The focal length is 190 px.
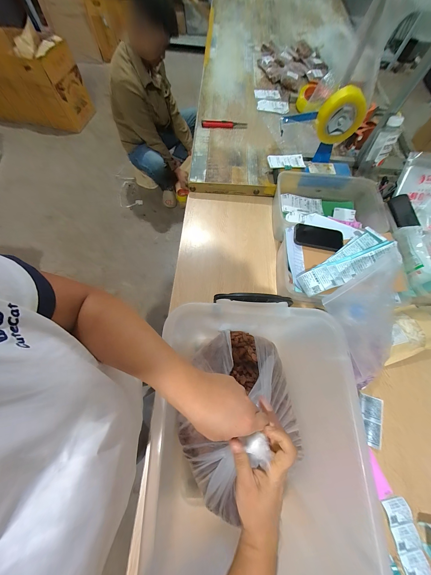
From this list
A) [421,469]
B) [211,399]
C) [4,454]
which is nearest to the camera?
[4,454]

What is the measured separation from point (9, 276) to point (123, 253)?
5.186 feet

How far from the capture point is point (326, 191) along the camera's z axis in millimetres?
756

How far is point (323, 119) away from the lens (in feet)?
1.982

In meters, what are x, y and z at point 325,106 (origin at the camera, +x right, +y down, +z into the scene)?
(0.317, -0.522, 0.590)

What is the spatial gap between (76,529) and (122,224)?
69.50 inches

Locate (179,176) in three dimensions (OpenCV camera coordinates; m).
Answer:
(-0.275, -0.838, 1.508)

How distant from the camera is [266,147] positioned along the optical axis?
0.823 metres

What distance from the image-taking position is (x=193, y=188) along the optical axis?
0.782 meters

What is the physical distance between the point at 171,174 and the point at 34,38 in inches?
60.92

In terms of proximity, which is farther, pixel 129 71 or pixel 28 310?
pixel 129 71

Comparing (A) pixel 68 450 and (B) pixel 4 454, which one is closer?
(B) pixel 4 454

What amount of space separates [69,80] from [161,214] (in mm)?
1366

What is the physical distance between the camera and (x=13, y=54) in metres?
1.556

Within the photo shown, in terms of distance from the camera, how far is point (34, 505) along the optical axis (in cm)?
12.8

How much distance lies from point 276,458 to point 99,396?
22.2 centimetres

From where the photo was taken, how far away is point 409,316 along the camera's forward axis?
23.66 inches

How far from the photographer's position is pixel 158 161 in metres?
1.291

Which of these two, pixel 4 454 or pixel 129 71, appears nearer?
pixel 4 454

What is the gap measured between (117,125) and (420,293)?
179.8cm

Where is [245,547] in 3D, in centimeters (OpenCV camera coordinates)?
(3.3, 29.5, 20.7)

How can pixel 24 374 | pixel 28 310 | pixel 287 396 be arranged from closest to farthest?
pixel 24 374 < pixel 28 310 < pixel 287 396

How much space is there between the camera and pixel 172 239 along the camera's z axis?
1519 millimetres
